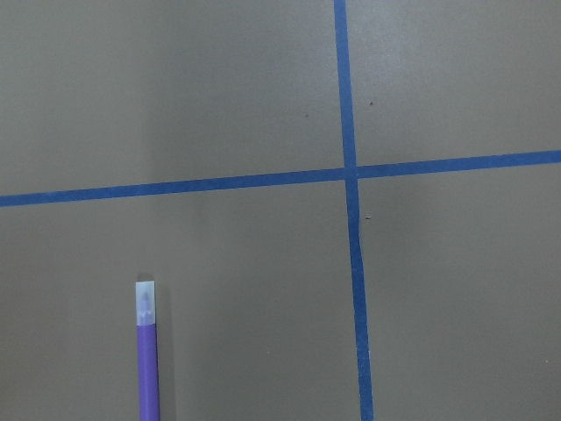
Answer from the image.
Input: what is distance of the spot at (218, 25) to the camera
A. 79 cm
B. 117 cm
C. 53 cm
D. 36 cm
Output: D
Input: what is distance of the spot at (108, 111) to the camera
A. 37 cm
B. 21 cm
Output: A
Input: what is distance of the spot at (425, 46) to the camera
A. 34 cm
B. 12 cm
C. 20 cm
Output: A
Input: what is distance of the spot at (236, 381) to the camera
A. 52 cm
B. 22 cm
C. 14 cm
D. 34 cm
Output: D
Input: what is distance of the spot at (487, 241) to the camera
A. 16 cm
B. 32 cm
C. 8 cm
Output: B
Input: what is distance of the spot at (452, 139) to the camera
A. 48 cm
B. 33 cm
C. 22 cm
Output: B
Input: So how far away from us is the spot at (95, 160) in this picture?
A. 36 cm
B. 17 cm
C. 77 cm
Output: A
